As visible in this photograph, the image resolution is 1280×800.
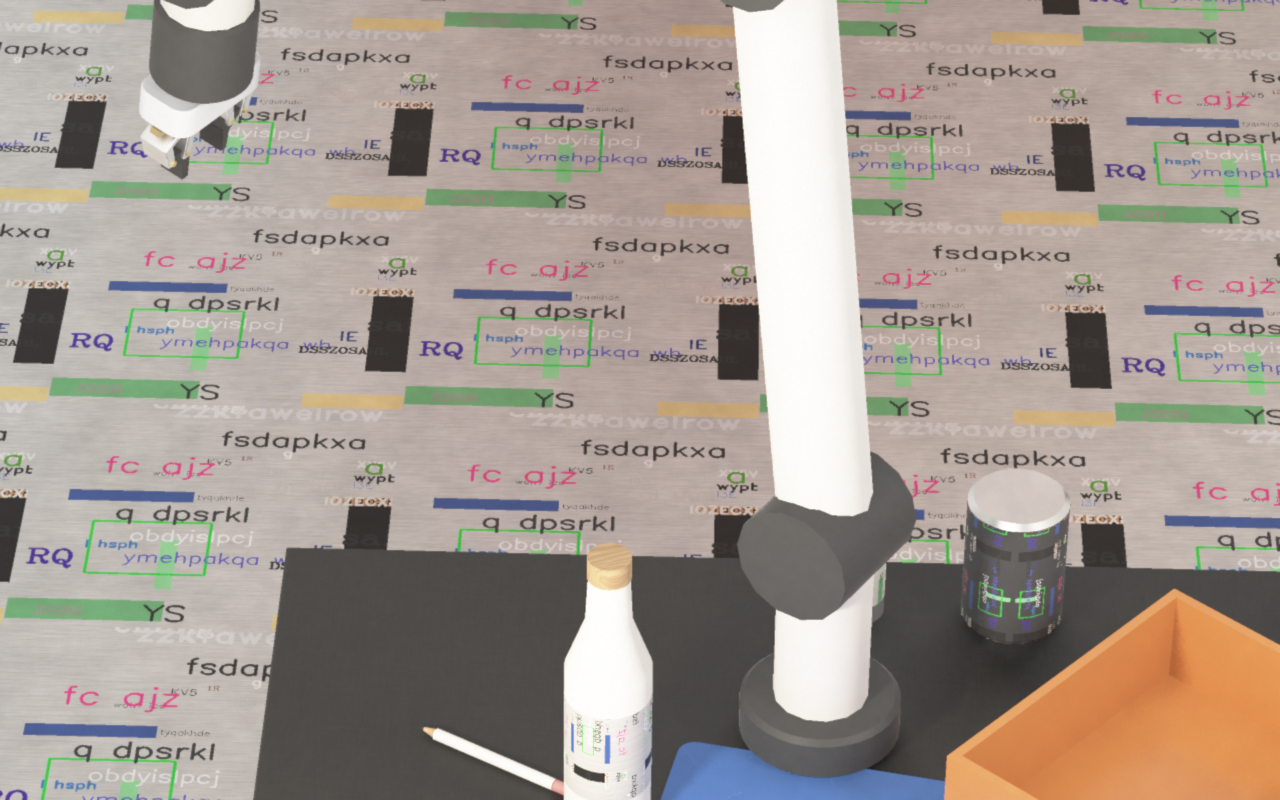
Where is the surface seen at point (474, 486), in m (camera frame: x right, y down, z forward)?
(-0.158, 0.082, 4.824)

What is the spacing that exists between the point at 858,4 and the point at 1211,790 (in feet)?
6.942

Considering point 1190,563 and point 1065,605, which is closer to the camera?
point 1065,605

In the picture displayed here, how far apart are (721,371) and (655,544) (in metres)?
0.286

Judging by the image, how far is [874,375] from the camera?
4.977m

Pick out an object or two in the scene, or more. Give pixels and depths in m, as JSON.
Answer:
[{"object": "can", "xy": [1015, 556], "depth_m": 3.631}]

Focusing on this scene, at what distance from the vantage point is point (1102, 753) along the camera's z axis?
357.7 cm

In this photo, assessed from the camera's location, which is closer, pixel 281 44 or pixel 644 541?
pixel 644 541

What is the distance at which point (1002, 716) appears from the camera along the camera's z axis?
11.478ft

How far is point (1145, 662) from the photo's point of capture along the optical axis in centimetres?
361.3

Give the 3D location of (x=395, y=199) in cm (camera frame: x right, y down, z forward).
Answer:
(-25.2, -20.7, 521.7)

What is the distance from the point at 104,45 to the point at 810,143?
227.3 centimetres

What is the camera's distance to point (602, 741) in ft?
11.292

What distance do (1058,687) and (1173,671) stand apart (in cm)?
14.8

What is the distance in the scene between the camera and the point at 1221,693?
361.9 cm

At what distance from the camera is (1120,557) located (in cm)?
474.6

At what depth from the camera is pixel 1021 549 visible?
3627 mm

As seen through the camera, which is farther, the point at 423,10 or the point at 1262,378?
the point at 423,10
